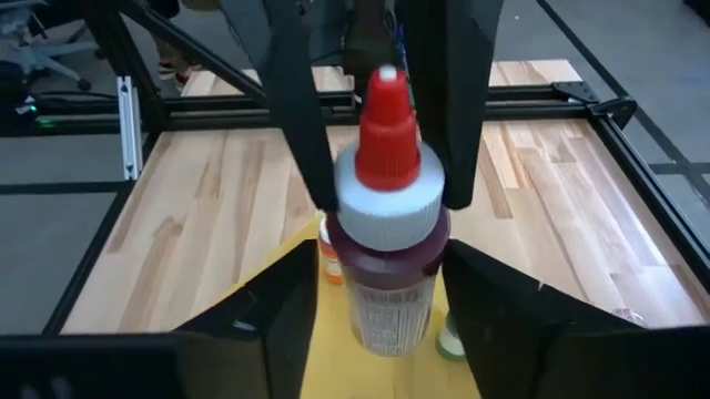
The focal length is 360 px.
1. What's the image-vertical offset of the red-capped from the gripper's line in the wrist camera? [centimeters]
Around 3.9 cm up, I think.
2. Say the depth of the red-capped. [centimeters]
I'd say 7.2 cm.
